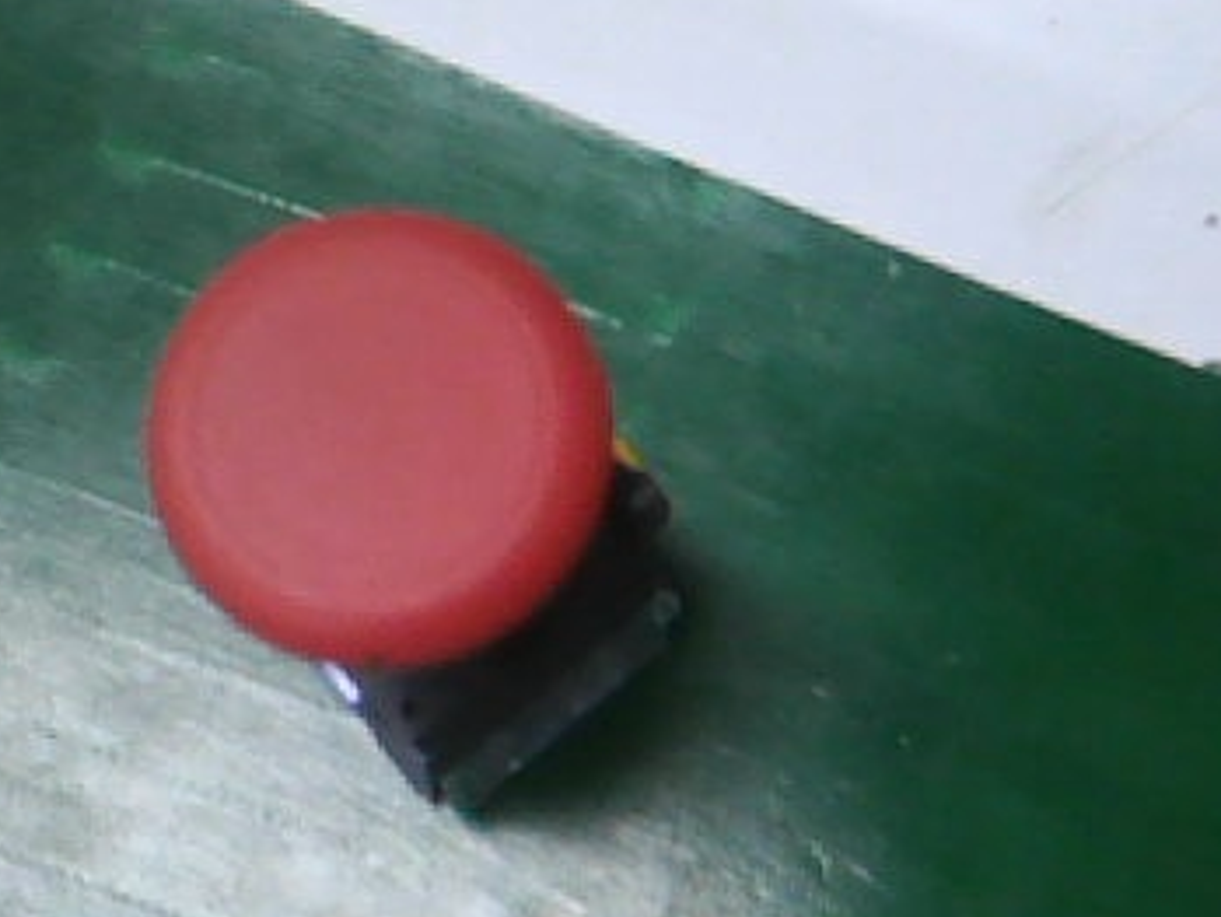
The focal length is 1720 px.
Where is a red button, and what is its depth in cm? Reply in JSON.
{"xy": [379, 404], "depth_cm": 13.6}
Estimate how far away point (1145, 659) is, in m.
0.209
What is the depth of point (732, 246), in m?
0.220
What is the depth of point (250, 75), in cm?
22.7
